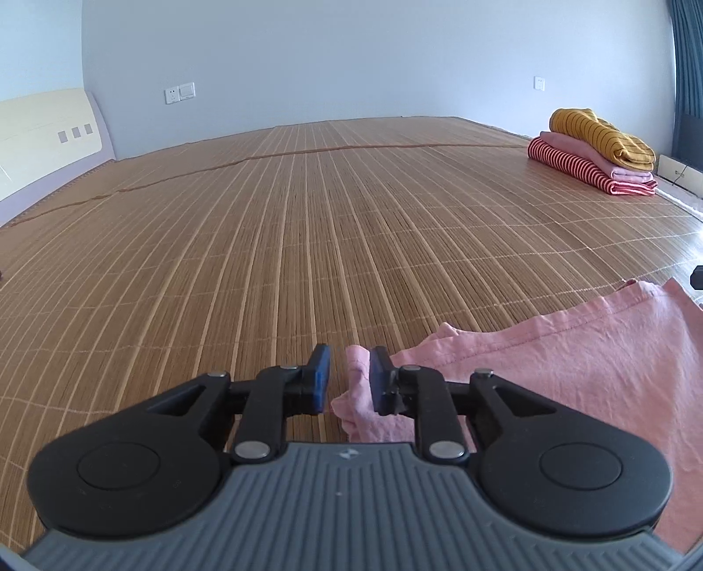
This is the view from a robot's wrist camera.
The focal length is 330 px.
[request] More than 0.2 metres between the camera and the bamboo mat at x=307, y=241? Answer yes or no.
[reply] Yes.
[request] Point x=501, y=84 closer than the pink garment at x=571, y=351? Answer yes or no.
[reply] No.
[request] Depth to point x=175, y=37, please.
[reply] From the viewpoint of this photo, point x=175, y=37 is 119.9 centimetres away.
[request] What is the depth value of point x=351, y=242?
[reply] Seen from the camera, point x=351, y=242 lies at a depth of 34.5 centimetres.
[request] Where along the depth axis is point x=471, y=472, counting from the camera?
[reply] Point x=471, y=472 has a depth from the camera of 5.3 centimetres.
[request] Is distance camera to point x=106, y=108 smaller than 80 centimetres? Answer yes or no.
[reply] No.
